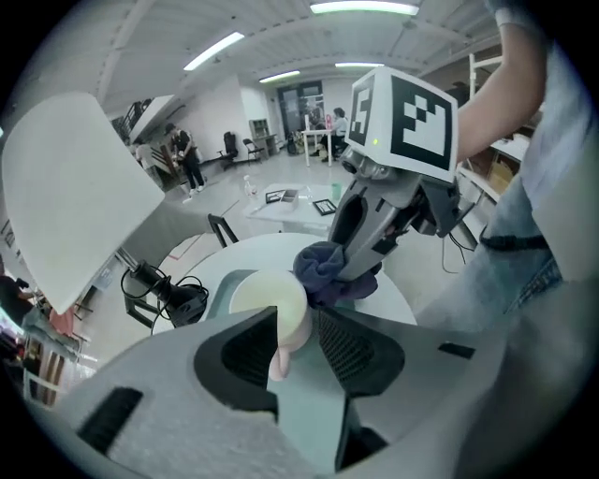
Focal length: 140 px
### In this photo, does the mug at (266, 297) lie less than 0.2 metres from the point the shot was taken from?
yes

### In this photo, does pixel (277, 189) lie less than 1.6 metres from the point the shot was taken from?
yes

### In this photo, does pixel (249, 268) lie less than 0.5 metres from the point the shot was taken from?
yes

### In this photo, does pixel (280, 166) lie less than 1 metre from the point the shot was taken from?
no

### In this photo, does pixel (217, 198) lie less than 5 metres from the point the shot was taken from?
yes

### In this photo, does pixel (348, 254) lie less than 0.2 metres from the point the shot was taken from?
yes

